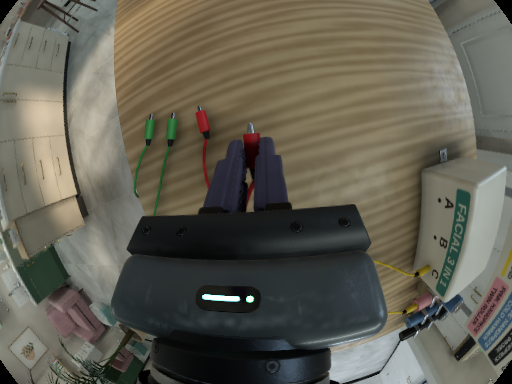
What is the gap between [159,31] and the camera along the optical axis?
191 millimetres

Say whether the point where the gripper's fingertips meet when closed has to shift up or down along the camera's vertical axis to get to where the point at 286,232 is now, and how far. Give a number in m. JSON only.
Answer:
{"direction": "down", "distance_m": 0.046}

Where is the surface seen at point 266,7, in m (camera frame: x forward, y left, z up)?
(0.175, -0.016, 0.274)

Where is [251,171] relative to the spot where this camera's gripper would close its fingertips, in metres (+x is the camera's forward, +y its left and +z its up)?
(0.001, 0.001, -0.015)

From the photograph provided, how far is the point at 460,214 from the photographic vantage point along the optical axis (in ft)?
0.439

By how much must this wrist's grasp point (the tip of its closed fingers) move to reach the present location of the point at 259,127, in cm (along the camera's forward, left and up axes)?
(7.4, -0.7, 5.0)

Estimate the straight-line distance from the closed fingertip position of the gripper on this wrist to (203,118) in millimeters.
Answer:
108

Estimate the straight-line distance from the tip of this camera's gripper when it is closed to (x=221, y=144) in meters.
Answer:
0.098

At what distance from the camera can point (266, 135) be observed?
0.226m

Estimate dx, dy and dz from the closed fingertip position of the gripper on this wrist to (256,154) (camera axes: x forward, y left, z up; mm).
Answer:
(-6, -3, -2)

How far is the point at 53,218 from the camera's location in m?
0.871

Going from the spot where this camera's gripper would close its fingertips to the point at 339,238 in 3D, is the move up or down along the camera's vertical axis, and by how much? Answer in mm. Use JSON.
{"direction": "down", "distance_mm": 48}

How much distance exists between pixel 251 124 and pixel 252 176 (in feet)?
0.141

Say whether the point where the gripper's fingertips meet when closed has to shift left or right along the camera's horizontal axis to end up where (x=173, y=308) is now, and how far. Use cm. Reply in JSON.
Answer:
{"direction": "left", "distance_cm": 2.2}

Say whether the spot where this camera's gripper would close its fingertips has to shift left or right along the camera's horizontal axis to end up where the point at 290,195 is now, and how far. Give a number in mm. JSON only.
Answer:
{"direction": "right", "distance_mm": 48}

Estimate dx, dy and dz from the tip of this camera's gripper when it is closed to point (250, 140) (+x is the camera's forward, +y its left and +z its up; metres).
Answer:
(-0.009, 0.002, 0.008)

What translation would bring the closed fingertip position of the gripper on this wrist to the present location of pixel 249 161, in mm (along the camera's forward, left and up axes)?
(-4, 3, -8)

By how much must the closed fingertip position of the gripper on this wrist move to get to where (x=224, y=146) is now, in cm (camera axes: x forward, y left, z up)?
(8.3, 3.9, 2.7)
